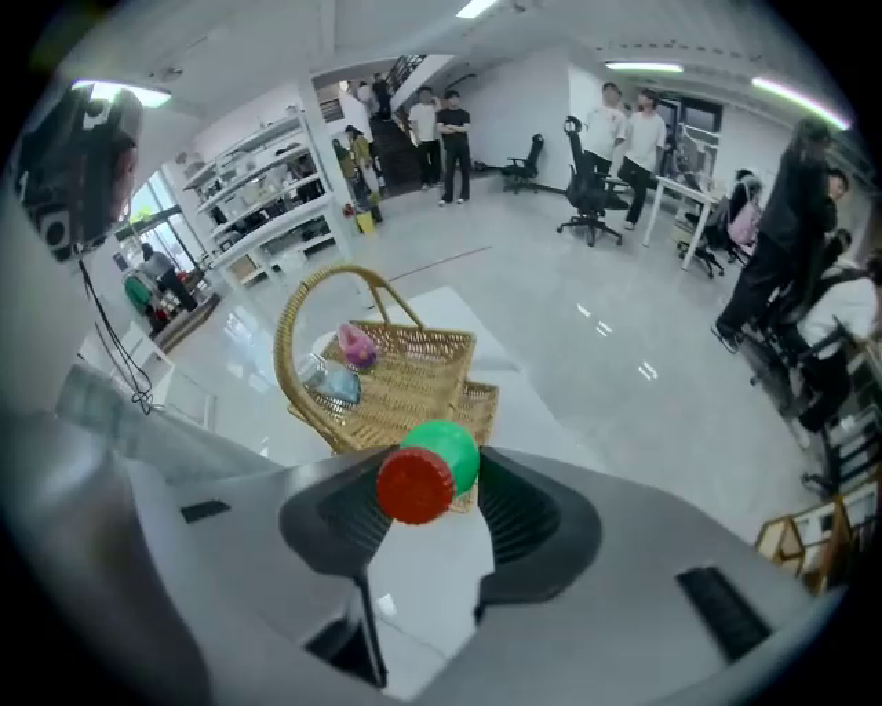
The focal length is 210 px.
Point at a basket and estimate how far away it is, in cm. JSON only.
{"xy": [415, 384], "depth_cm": 24.0}
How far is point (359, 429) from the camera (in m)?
0.208
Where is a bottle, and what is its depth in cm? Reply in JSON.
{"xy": [323, 375], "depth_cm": 19.4}
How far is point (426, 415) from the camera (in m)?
0.209
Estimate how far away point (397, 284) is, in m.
1.588
